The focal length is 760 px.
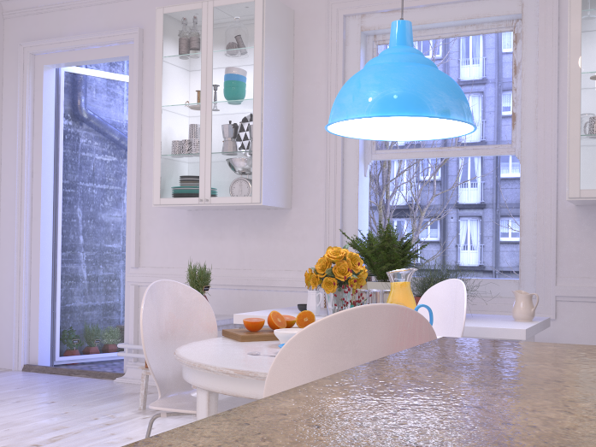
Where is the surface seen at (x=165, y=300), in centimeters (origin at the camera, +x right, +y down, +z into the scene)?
(-47, 27, 271)

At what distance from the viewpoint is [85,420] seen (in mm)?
4243

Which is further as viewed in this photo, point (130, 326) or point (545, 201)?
point (130, 326)

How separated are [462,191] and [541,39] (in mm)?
3646

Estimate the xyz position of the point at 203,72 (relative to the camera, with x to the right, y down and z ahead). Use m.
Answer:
(-0.60, -0.96, 4.89)

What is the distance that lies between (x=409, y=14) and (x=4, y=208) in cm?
354

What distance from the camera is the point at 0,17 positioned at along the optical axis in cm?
621

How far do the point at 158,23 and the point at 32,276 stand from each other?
2320 mm

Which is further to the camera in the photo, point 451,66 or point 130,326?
point 130,326

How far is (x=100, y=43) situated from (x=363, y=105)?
12.1 feet

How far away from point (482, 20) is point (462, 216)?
139 inches

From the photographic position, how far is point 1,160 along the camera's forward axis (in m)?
6.20

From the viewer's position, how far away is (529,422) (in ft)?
1.46

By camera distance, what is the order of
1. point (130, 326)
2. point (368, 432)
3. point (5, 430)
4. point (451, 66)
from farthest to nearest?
point (130, 326)
point (451, 66)
point (5, 430)
point (368, 432)

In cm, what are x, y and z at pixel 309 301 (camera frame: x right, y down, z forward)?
(6, 41, 395)

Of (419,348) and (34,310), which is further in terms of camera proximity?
(34,310)

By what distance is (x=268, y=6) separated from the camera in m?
4.75

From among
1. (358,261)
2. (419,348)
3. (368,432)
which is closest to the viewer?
(368,432)

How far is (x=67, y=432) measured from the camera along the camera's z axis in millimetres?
3983

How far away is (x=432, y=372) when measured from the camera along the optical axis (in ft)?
2.10

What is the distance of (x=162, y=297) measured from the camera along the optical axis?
2698mm

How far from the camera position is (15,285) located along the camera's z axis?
603 centimetres

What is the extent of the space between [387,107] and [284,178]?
7.77 feet
